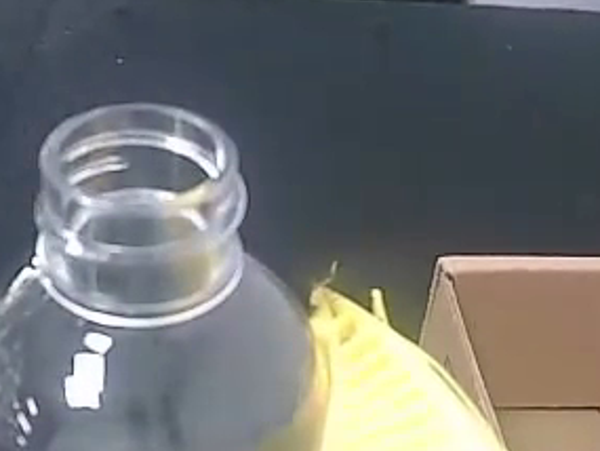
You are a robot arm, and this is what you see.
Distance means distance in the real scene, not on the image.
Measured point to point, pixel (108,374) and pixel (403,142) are 302 mm apart.
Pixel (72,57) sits 399 mm from the camera.
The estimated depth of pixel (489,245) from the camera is 351 mm.
